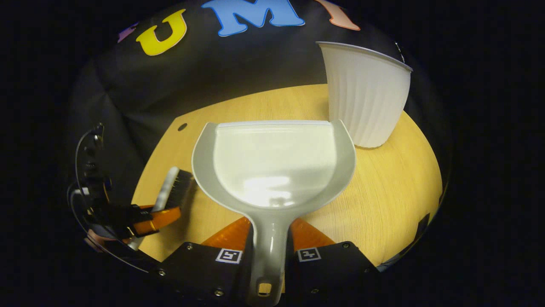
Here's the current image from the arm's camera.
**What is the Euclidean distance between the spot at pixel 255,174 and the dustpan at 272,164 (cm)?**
Around 2.5 cm.

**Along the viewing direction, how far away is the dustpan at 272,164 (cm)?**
It's about 16.9 cm away.

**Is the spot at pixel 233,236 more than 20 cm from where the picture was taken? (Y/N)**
N

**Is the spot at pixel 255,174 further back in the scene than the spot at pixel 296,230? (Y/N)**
Y

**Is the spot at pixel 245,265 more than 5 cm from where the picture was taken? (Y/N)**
Y

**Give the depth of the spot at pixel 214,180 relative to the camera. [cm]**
The depth is 15.6 cm.

